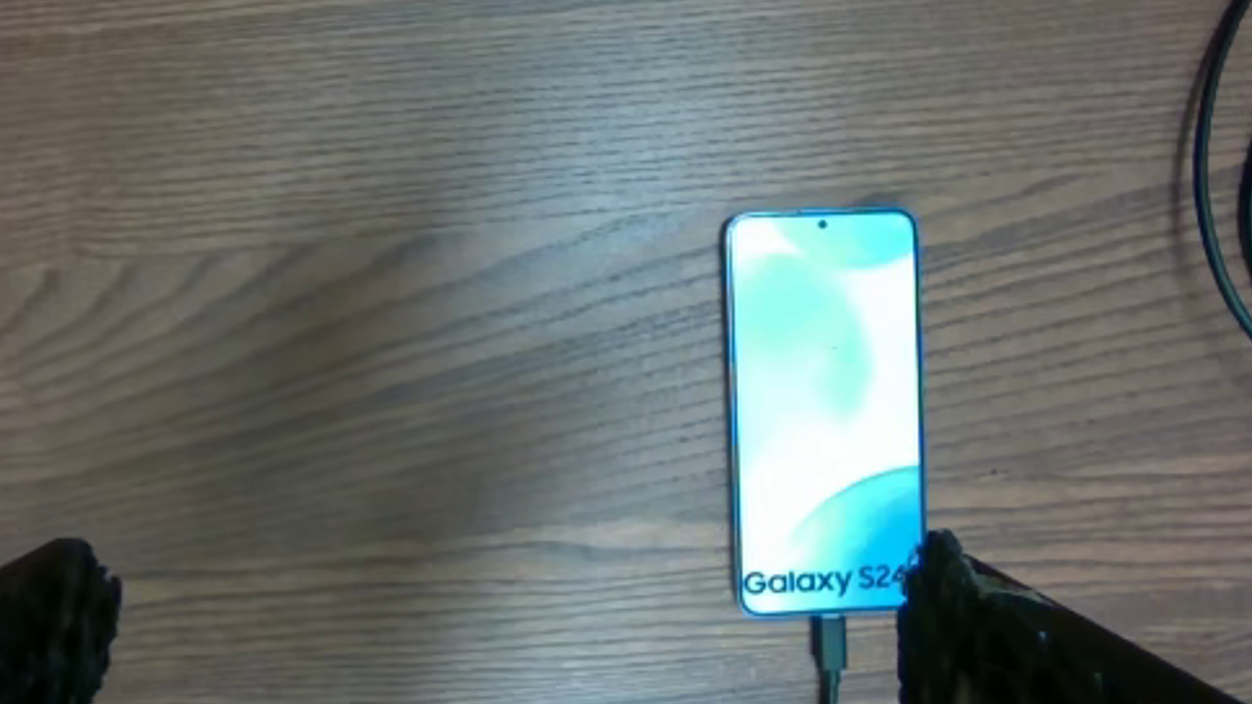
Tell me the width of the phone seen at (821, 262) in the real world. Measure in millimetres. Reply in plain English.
Close to 76 millimeters.
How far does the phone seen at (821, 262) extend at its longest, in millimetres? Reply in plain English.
About 157 millimeters, I think.
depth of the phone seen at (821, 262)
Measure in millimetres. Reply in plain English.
Roughly 325 millimeters.
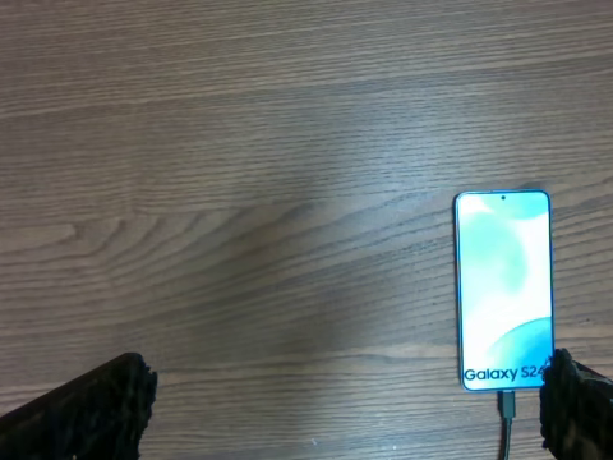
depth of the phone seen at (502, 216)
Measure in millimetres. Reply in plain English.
Roughly 325 millimeters.
